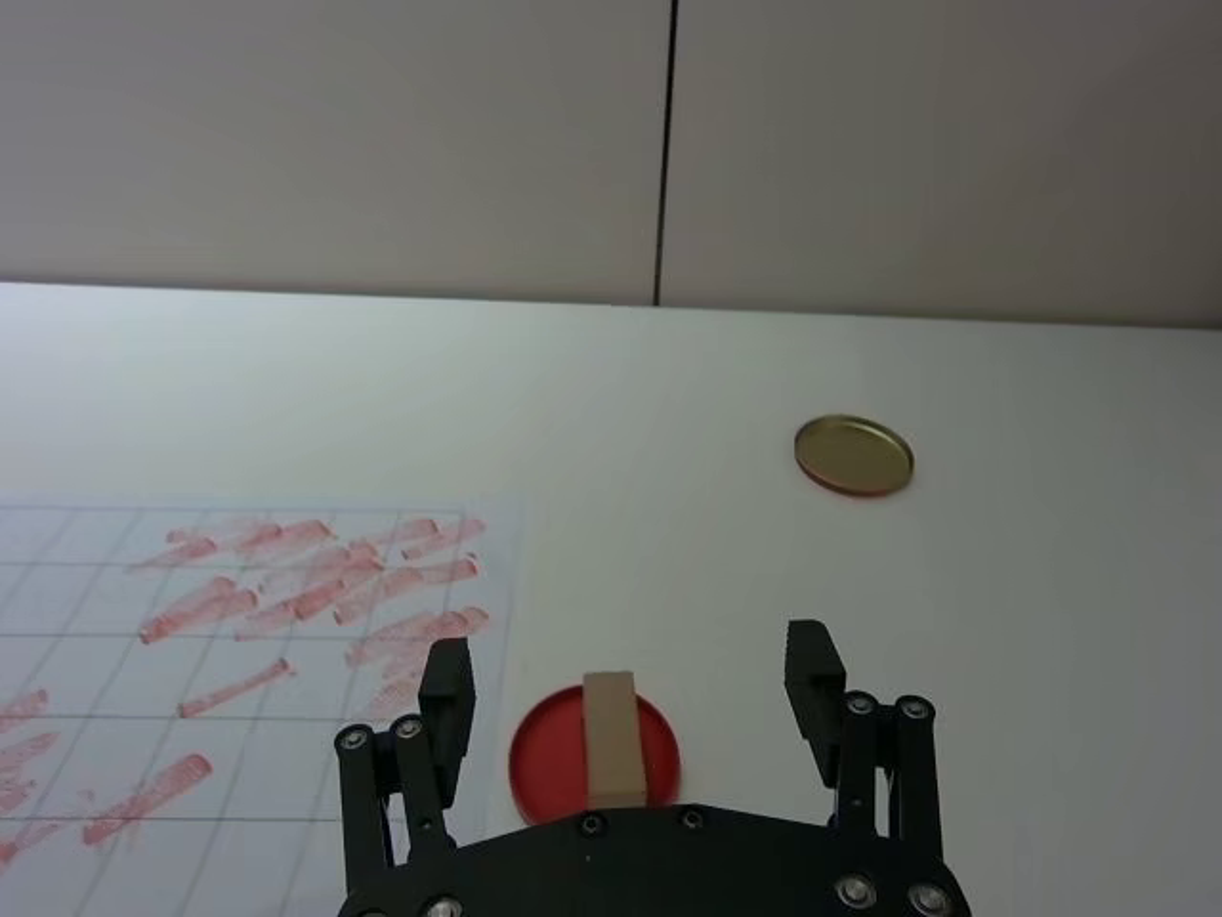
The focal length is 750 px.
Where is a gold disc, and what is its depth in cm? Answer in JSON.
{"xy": [854, 457], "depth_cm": 42.5}
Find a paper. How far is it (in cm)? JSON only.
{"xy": [193, 650], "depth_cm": 32.2}
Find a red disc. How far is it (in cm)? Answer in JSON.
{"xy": [548, 740], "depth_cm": 29.2}
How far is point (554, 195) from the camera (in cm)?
48.8
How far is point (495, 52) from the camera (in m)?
0.432
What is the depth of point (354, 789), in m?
0.138
